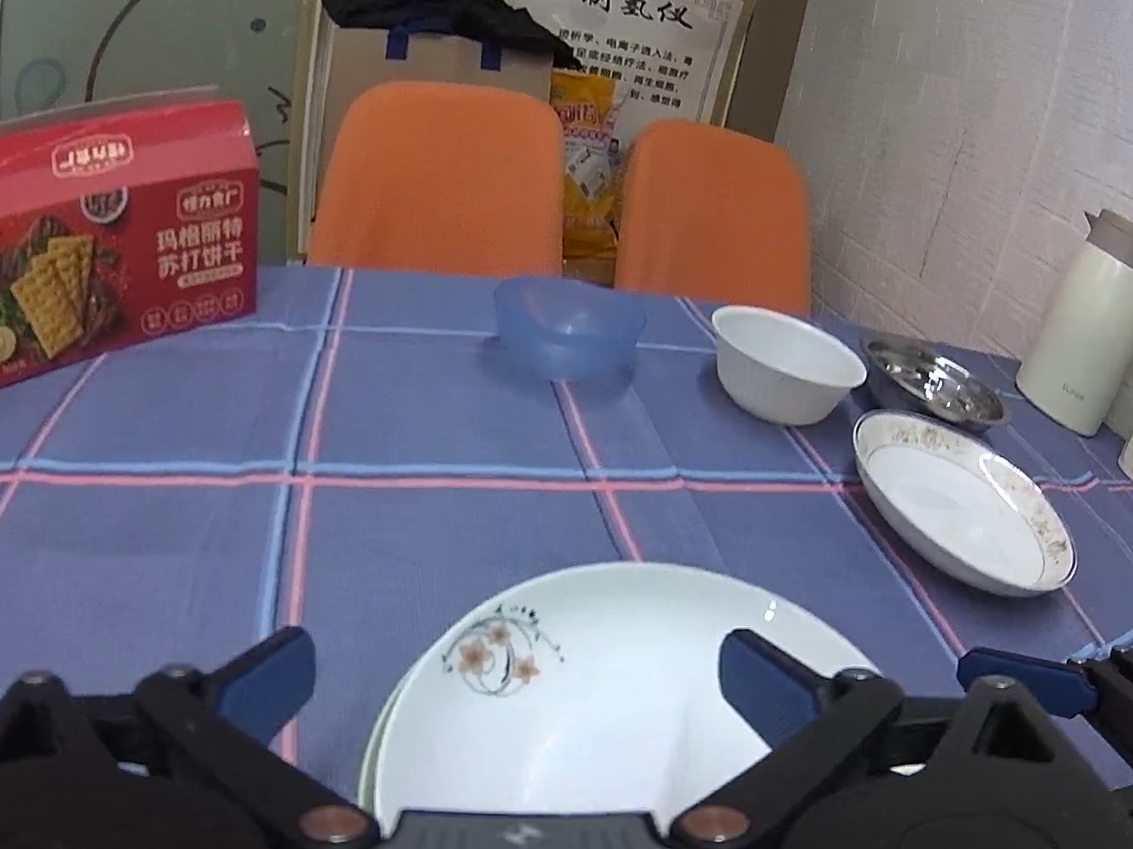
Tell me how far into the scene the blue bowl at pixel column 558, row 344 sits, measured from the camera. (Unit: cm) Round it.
~38 centimetres.
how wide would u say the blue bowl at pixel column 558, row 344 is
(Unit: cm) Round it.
~9 centimetres.
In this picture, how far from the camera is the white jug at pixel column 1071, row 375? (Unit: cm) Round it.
~53 centimetres.
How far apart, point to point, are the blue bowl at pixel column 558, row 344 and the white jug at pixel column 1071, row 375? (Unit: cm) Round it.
~60 centimetres.
